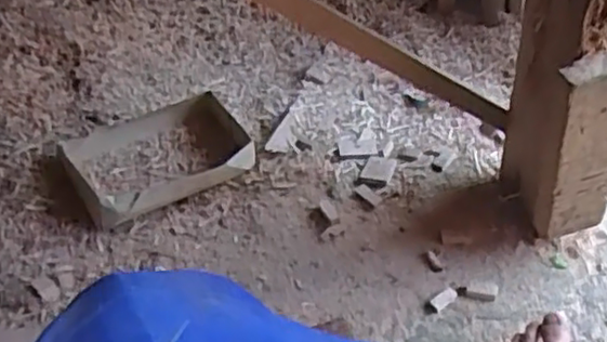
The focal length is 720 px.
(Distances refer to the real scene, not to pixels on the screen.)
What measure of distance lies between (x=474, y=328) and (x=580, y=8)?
36.8 cm

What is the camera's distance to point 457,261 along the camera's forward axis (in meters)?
0.877

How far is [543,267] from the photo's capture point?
87.0cm

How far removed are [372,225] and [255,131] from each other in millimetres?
245

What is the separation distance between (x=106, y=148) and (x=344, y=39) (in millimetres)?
406

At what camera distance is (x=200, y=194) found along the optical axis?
37.11 inches

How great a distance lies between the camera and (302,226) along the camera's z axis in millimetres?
922

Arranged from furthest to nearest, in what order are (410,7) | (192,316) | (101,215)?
(410,7)
(101,215)
(192,316)

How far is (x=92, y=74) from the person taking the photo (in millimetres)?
1055

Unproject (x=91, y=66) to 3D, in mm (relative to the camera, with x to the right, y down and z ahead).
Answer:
(-306, -152, 1059)

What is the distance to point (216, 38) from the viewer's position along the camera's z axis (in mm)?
1200

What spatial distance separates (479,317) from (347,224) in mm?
201

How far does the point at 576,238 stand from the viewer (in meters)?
0.896

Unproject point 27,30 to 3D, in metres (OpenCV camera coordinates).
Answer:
(-0.383, -0.195, 1.022)

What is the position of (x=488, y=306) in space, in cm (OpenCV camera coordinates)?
(21.4, 15.7, 83.1)

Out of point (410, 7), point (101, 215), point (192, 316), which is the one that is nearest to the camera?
point (192, 316)

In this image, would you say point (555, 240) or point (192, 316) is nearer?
point (192, 316)

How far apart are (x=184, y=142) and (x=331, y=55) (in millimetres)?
320

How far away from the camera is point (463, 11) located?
125.1 cm

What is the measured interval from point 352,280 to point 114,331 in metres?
0.486

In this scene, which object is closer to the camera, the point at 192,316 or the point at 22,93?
the point at 192,316

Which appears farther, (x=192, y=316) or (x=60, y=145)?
(x=60, y=145)

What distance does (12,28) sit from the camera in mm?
1016
